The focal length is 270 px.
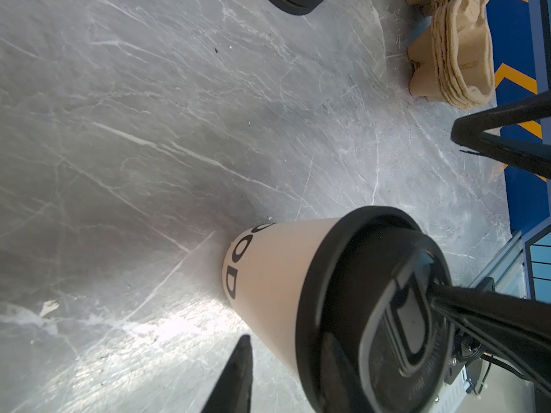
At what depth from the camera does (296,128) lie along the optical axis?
0.23m

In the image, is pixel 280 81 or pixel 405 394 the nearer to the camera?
pixel 405 394

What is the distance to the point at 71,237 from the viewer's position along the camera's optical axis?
5.74 inches

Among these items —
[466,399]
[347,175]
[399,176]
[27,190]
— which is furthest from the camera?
[466,399]

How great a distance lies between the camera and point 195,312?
0.597 feet

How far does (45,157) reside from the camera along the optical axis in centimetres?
14.0

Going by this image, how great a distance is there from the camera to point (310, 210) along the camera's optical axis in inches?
9.35

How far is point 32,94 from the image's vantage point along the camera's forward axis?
13.6cm

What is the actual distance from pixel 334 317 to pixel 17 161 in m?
0.16

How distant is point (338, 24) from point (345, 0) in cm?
3.0

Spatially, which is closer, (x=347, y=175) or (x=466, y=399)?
(x=347, y=175)

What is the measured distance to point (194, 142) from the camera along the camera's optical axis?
0.18m

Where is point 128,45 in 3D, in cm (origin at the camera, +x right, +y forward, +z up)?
(-8.6, 15.9, 8.9)

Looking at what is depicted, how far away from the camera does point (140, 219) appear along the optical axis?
16.3 centimetres

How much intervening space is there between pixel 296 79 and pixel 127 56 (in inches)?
5.00

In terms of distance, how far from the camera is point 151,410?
16.8cm

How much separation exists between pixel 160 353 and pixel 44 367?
0.179 feet

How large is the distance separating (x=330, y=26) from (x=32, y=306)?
292mm

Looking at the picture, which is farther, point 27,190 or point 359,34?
point 359,34

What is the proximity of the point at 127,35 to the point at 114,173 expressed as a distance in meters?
0.08

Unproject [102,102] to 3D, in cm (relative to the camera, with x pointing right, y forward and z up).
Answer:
(-9.6, 15.2, 5.5)

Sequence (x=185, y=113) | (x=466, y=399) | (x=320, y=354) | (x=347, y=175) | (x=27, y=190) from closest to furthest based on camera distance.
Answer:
(x=320, y=354) < (x=27, y=190) < (x=185, y=113) < (x=347, y=175) < (x=466, y=399)

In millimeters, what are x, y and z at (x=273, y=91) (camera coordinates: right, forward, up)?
(-1, 215, 88)
